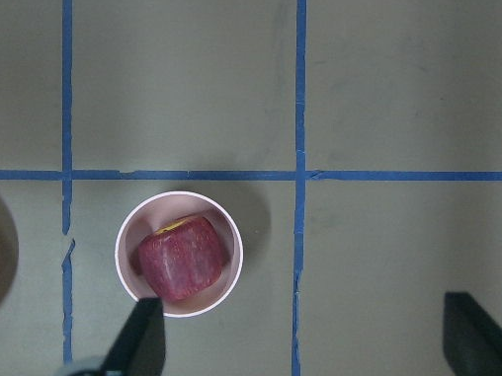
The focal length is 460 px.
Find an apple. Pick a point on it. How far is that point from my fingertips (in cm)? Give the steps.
Where the fingertips would meet: at (301, 305), depth ≈ 16.0 cm
Apple: at (182, 257), depth ≈ 43.4 cm
Forward = object depth − fingertip depth = 43.4 − 16.0 = 27.4 cm
Right of the fingertips ≈ -9.1 cm
Down from the fingertips ≈ 5.2 cm
Total distance = √(forward² + right² + down²) = √(27.4² + (-9.1)² + 5.2²) = 29.3 cm
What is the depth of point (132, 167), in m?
0.480
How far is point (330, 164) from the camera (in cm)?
48.5
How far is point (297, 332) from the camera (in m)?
0.492
